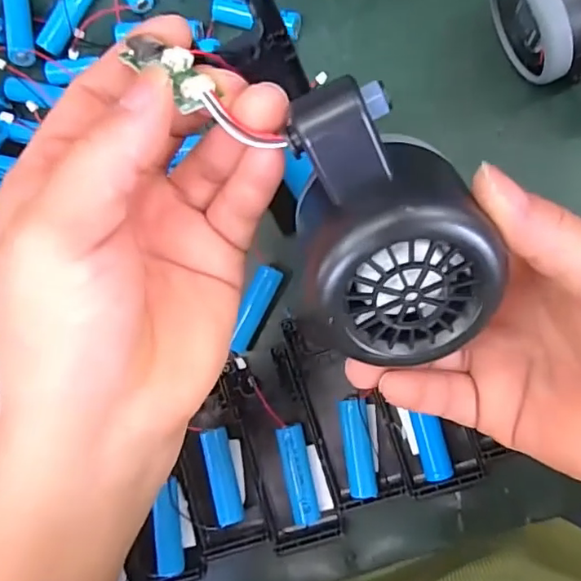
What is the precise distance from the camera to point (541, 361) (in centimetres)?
18.9

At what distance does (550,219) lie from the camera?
14.6 cm

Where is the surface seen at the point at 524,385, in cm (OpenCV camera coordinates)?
(8.2, 3.3, 18.9)

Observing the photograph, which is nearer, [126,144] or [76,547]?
[126,144]

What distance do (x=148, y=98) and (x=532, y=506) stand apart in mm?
261

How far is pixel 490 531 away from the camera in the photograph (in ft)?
0.938

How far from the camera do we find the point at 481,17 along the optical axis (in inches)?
11.32

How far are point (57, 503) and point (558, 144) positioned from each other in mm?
273

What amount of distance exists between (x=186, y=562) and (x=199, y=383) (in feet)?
0.600

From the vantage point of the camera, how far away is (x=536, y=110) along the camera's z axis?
282mm

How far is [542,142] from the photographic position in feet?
0.923

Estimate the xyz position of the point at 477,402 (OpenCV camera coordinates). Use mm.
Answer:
(67, 39, 192)

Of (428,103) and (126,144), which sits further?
(428,103)

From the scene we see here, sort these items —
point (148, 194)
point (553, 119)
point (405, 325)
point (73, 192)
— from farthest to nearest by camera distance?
point (553, 119) → point (148, 194) → point (405, 325) → point (73, 192)

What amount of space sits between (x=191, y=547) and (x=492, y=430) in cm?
19.5

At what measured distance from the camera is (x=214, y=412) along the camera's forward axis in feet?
1.009

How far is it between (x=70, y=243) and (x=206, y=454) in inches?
7.62

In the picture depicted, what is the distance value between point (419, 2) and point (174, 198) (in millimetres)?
203

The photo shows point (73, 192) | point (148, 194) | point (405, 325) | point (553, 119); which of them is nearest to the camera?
point (73, 192)

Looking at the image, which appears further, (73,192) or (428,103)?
(428,103)

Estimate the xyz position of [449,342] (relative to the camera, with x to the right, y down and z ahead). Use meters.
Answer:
(0.048, 0.015, 0.164)

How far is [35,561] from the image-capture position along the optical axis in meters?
0.178

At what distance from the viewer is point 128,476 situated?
176 millimetres
